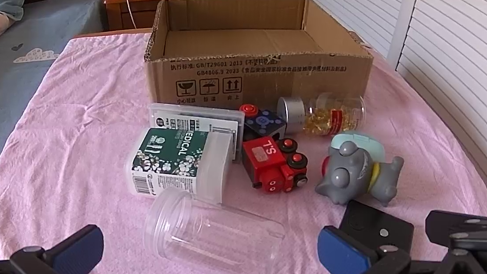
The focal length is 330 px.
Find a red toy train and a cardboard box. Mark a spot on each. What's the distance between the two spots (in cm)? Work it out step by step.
Red toy train: pixel (275, 165), depth ~ 28.1 cm
Cardboard box: pixel (294, 61), depth ~ 32.4 cm
Offset across the image ~ 10.9 cm
Depth offset = 32.4 - 28.1 = 4.3 cm
Straight-line distance = sqrt(offset across the image**2 + depth offset**2) = sqrt(10.9**2 + 4.3**2) = 11.7 cm
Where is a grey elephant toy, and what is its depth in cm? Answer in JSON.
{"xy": [350, 175], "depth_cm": 26.0}
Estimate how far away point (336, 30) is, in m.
0.41
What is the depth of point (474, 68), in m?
0.46
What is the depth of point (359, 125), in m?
0.33
